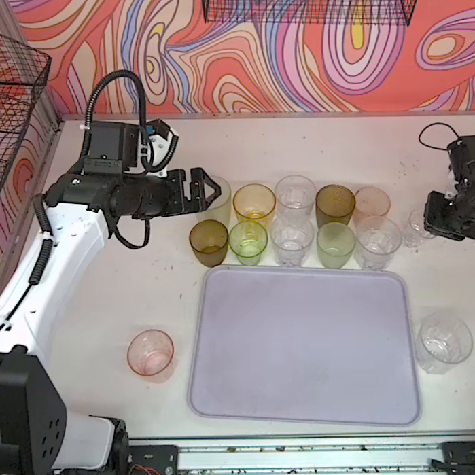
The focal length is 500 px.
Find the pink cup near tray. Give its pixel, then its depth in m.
(151, 353), 0.863 m
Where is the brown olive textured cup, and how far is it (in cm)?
(334, 202), 99.7 cm
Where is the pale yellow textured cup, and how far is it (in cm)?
(222, 210), 94.3 cm
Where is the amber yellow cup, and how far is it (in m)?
(251, 202), 0.988 m
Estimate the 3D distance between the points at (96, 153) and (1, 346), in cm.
26.9
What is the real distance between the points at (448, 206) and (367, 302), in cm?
24.1
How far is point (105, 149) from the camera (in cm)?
63.6
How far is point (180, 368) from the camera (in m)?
0.862
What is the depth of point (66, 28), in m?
1.077
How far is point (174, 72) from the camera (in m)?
1.174
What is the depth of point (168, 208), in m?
0.731
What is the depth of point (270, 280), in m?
0.951
